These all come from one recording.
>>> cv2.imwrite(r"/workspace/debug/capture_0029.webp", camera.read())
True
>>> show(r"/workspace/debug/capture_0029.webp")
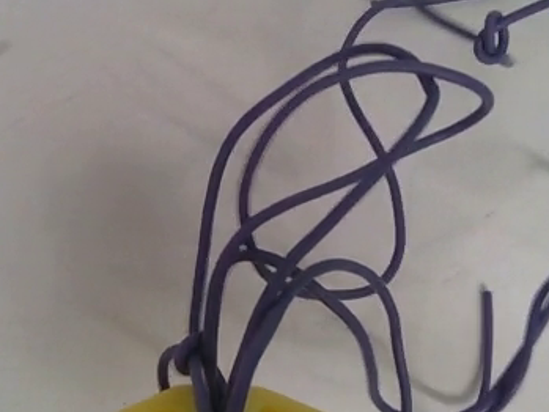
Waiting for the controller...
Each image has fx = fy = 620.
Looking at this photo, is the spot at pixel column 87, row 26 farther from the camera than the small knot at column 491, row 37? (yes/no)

no

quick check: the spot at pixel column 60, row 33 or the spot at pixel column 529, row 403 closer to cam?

spot at pixel column 60, row 33

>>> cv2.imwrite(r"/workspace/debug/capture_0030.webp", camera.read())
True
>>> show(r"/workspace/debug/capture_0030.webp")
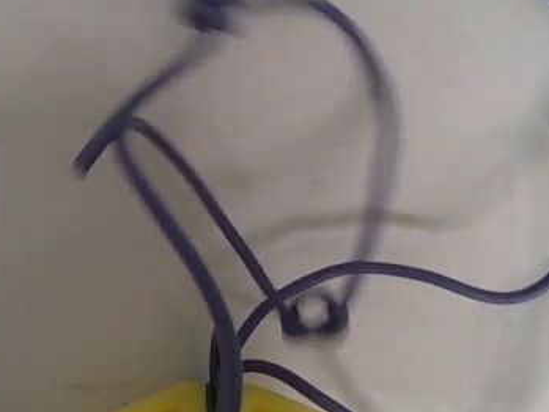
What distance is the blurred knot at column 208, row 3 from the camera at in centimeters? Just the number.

9.0

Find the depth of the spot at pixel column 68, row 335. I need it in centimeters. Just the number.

9.1

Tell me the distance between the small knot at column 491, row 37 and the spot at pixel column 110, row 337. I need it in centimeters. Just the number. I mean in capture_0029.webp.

11.2

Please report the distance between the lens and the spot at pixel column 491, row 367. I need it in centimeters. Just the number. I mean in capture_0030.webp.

11.4

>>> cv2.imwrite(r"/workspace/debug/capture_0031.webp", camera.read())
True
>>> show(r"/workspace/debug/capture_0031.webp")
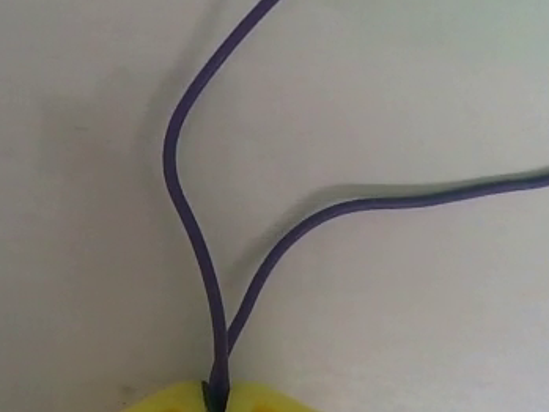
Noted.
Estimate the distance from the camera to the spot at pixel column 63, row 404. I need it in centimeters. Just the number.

9.2

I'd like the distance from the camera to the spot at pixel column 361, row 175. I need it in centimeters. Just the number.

9.8

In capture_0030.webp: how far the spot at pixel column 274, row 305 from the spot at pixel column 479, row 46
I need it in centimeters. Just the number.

5.4

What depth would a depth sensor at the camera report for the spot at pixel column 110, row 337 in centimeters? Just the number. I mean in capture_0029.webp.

12.9

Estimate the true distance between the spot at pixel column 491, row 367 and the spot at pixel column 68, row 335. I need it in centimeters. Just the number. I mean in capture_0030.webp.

7.3

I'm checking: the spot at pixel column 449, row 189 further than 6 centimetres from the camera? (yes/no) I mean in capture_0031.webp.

yes

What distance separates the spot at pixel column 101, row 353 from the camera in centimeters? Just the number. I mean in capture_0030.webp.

9.3

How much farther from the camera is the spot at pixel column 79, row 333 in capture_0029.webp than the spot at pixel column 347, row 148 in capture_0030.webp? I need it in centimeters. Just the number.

2.8

